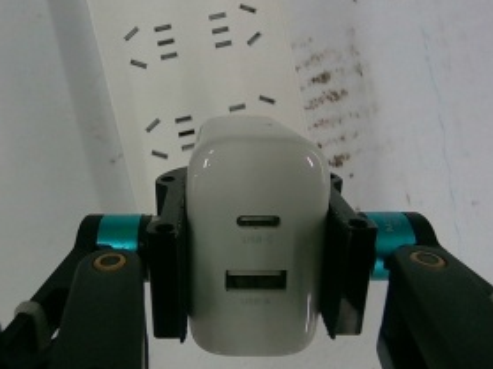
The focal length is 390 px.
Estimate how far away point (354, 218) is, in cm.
8.2
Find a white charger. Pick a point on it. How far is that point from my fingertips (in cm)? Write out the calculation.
Where the fingertips would meet: at (234, 198), depth ≈ 11.2 cm
White charger: at (257, 244), depth ≈ 8.4 cm
Forward = object depth − fingertip depth = 8.4 − 11.2 = -2.8 cm
Right of the fingertips ≈ 0.3 cm
Down from the fingertips ≈ 0.8 cm
Total distance = √(forward² + right² + down²) = √((-2.8)² + 0.3² + 0.8²) = 2.9 cm
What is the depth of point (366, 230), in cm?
7.7
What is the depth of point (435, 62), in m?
0.207
